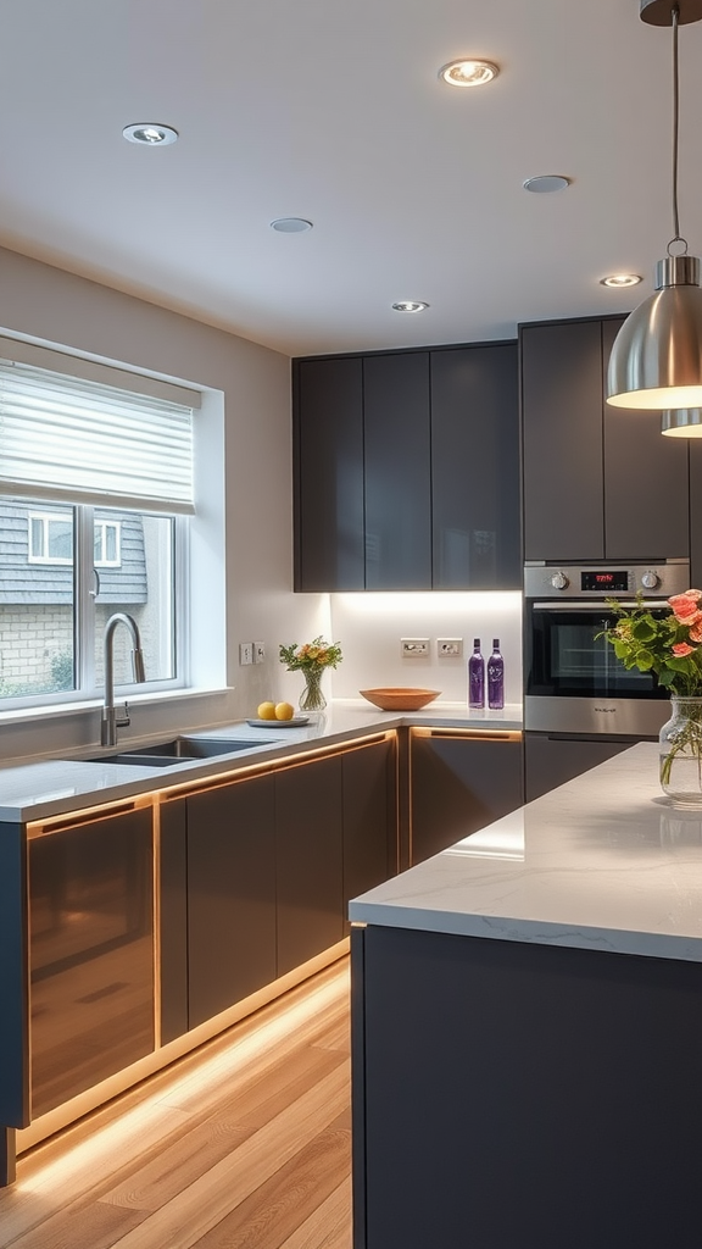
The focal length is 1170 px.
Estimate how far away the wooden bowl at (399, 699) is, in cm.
500.8
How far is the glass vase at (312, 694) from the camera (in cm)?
487.9
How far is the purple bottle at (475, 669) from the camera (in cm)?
514.5
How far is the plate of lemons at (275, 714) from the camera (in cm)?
449.6
